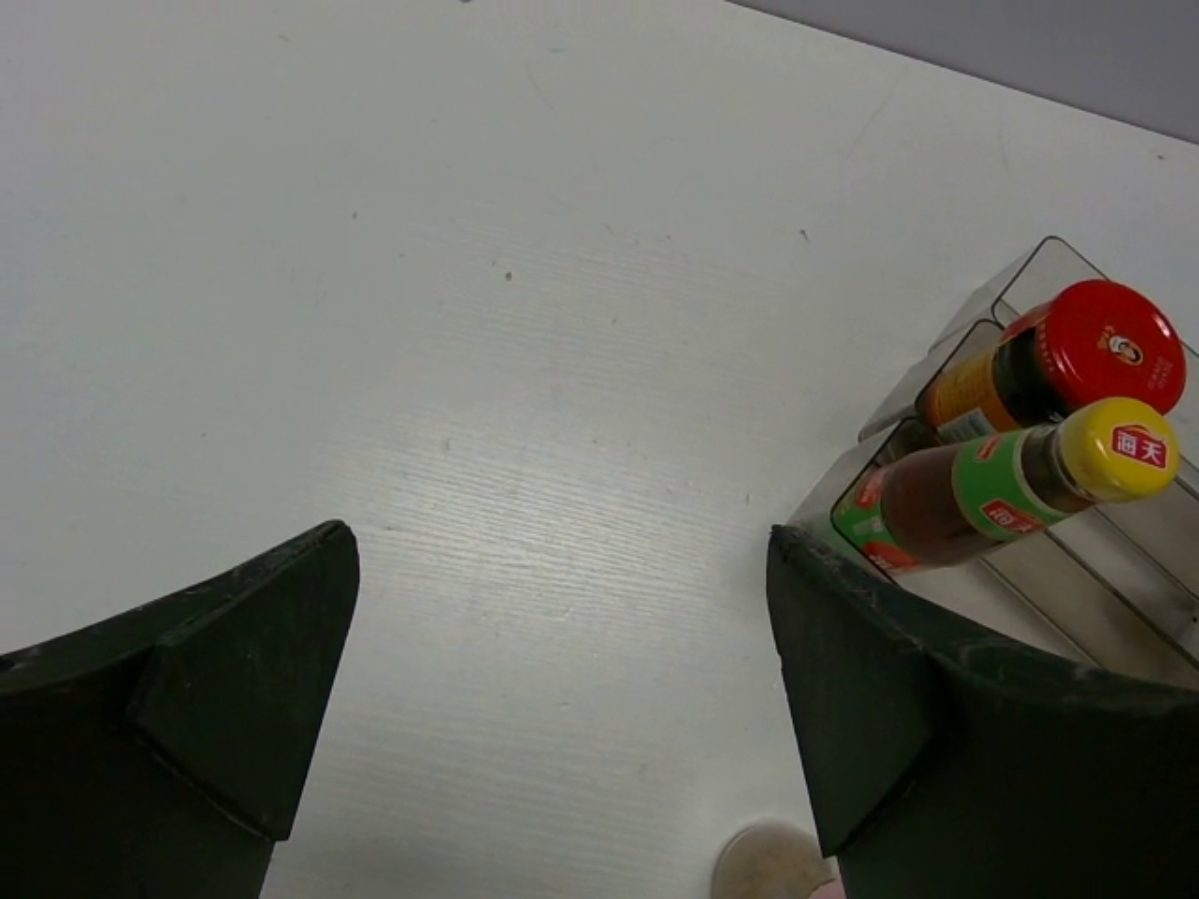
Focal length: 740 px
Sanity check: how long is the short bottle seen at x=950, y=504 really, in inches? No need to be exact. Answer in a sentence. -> The physical length of the short bottle seen at x=950, y=504 comes to roughly 6 in.
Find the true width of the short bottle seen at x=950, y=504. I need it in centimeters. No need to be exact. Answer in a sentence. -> The physical width of the short bottle seen at x=950, y=504 comes out to 4 cm.
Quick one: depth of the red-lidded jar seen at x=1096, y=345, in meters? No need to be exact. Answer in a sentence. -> The distance from the camera to the red-lidded jar seen at x=1096, y=345 is 0.30 m.
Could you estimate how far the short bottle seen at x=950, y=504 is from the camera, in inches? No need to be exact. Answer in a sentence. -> The camera is separated from the short bottle seen at x=950, y=504 by 11 in.
